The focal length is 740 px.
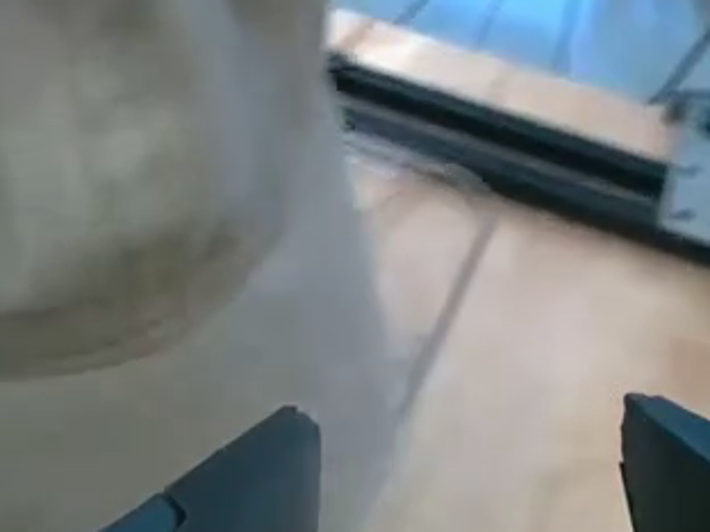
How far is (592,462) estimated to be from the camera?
337 mm

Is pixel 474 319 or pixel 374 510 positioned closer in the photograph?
pixel 374 510

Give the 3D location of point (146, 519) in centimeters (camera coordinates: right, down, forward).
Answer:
(-2.0, 2.4, 7.0)

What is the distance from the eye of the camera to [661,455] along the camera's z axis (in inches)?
3.50

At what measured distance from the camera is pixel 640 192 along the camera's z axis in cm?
47.6

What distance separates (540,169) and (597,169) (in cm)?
4.1

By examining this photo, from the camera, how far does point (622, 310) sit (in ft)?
1.355

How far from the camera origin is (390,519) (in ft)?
1.013

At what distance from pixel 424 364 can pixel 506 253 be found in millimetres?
105

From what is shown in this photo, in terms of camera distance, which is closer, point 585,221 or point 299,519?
point 299,519

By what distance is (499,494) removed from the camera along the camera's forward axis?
32.1 centimetres

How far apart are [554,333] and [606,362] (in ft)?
0.104

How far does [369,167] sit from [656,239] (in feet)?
0.618

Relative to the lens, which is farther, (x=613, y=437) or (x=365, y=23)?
(x=365, y=23)

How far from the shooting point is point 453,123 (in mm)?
516

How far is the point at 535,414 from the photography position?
1.162 feet

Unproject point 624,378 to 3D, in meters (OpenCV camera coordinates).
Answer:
(0.141, 0.059, 0.376)

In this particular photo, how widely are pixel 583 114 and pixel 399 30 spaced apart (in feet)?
0.574

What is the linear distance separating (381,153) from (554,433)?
0.231m

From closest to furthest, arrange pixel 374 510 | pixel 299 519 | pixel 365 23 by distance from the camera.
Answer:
pixel 299 519, pixel 374 510, pixel 365 23

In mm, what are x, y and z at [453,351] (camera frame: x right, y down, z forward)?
(52, 45, 381)

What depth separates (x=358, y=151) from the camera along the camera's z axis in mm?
500

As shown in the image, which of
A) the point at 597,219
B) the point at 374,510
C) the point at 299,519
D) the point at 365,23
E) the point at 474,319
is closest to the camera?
the point at 299,519
